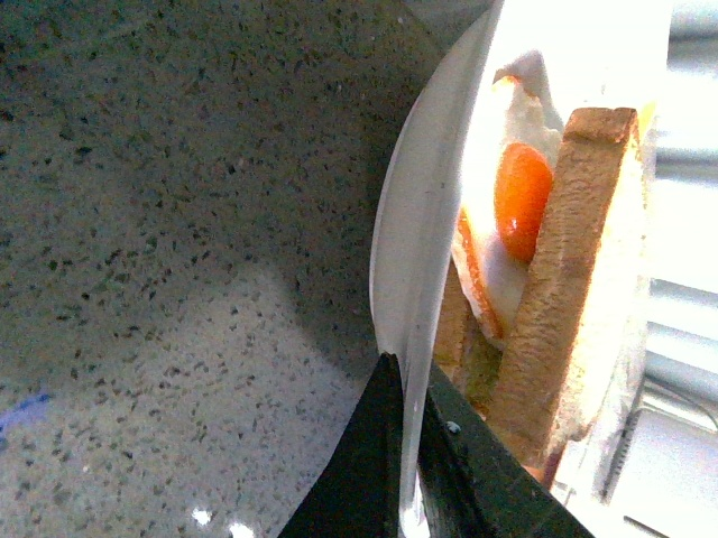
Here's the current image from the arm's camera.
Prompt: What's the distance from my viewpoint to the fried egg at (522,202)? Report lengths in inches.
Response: Roughly 5.5 inches

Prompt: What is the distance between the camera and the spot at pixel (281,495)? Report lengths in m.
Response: Roughly 0.152 metres

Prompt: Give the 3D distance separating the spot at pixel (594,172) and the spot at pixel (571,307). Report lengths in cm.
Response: Roughly 3.9 centimetres

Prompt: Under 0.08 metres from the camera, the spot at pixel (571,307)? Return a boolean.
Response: False

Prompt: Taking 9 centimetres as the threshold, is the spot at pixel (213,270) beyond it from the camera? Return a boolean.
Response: True

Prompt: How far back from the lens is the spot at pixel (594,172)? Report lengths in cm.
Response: Roughly 12.6 centimetres

